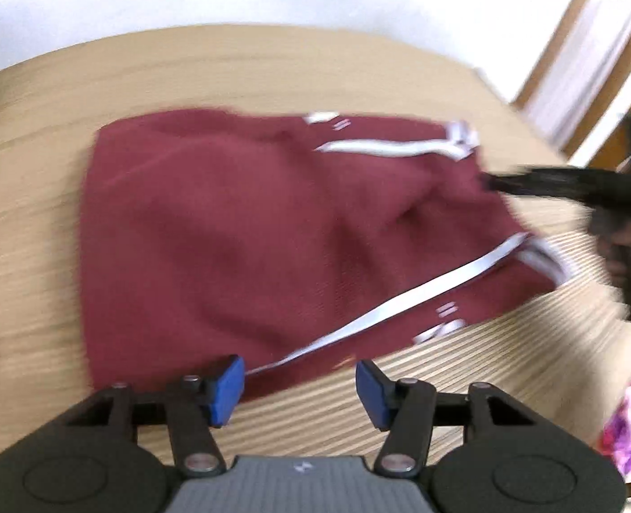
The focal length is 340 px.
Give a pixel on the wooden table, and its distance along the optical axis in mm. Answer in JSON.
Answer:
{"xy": [24, 234], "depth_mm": 180}

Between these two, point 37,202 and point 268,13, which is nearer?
point 37,202

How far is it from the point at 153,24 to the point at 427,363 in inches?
25.97

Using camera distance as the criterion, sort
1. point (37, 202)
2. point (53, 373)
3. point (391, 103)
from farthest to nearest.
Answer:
point (391, 103) > point (37, 202) > point (53, 373)

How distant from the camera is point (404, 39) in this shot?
644 mm

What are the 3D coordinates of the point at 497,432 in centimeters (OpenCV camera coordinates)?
(4.3, 4.0, 6.1)

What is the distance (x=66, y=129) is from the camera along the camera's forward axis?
24.7cm

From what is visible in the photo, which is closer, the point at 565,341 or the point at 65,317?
the point at 65,317

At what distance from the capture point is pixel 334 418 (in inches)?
6.63

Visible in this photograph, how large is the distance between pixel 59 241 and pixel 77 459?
200mm

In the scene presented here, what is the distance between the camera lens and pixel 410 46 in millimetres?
601

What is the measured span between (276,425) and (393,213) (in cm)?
16.2

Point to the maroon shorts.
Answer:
(257, 234)

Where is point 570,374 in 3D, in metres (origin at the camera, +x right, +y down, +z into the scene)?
(0.234, 0.101, 0.224)

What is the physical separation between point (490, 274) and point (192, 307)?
0.225m

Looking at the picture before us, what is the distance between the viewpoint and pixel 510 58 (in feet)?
2.440

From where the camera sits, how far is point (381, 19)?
58.8cm

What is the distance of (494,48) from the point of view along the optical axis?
0.704 metres

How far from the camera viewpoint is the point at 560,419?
0.196 m
